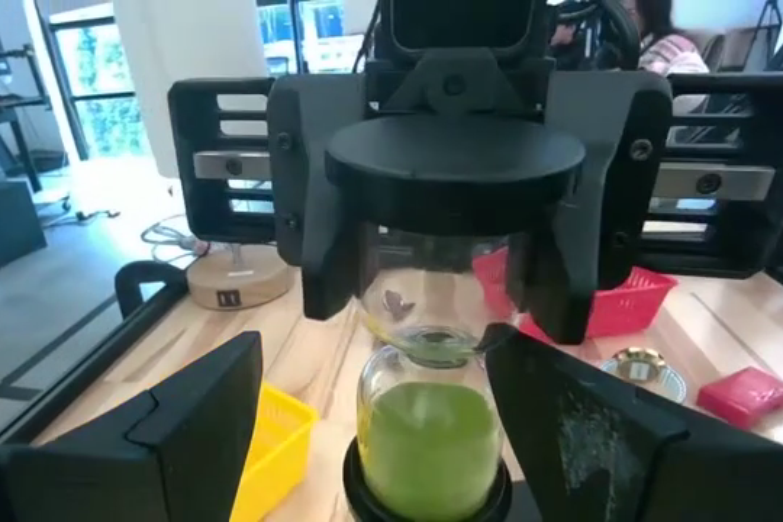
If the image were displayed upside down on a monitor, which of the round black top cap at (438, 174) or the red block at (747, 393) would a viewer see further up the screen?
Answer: the red block
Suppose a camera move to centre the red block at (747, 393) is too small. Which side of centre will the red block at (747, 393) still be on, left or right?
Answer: right
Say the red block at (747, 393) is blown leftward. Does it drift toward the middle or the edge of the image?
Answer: the middle
